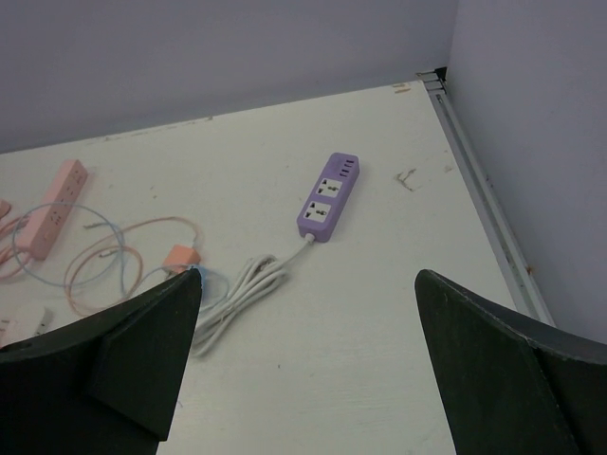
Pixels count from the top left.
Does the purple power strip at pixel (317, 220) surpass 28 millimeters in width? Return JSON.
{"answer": true}
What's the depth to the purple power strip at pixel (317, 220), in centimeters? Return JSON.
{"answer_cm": 55.0}
